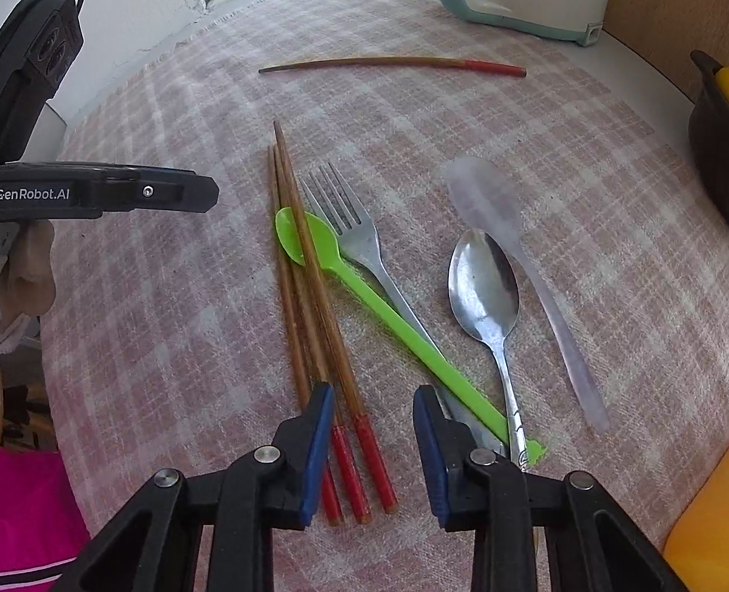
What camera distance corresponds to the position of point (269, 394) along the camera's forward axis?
154 mm

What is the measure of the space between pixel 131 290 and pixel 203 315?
72mm

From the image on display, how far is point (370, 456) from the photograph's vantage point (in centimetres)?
13.5

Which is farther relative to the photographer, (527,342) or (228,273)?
(228,273)

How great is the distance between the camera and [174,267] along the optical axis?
18.8 centimetres

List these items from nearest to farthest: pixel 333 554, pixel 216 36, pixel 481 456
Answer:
pixel 481 456 → pixel 333 554 → pixel 216 36

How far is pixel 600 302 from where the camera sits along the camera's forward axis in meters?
0.141

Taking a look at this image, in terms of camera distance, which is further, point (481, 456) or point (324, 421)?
point (324, 421)

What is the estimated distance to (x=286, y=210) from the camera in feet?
0.569

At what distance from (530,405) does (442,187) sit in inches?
4.74

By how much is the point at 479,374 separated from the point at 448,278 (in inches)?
1.89

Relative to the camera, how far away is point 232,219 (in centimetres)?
19.0

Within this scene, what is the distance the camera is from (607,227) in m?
0.152

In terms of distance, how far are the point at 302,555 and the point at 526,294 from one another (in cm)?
16.8

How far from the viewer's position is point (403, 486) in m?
0.131

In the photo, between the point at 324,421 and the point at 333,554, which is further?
the point at 333,554

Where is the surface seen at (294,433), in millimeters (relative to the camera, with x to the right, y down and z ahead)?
(-19, 37, 84)

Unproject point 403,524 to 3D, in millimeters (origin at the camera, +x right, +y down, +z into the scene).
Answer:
(17, 102, 125)

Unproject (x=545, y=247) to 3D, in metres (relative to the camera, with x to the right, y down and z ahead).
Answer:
(0.093, -0.026, 0.155)

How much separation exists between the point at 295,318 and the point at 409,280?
0.191 ft

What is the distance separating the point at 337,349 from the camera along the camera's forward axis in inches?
5.98

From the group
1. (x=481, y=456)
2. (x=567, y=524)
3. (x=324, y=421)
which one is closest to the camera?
(x=567, y=524)

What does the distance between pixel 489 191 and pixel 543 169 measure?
0.041 m
